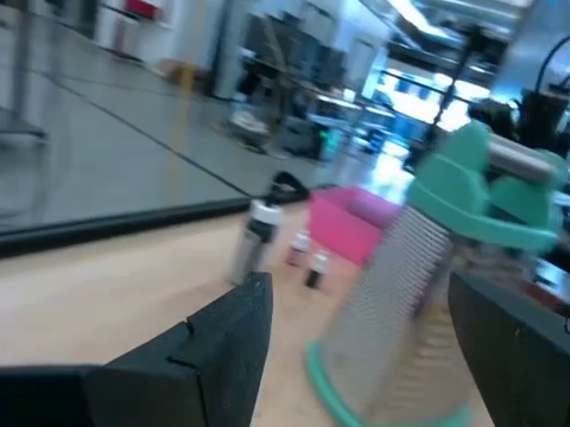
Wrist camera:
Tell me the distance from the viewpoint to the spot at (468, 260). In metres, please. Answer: 0.25
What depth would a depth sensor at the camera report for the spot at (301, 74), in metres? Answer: 4.67
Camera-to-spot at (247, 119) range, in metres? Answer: 4.82
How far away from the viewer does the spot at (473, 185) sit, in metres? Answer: 0.24
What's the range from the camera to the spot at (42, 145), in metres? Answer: 2.78
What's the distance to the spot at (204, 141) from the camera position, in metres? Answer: 4.24
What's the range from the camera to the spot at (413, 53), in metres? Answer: 4.40
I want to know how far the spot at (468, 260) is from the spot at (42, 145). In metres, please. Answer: 3.12
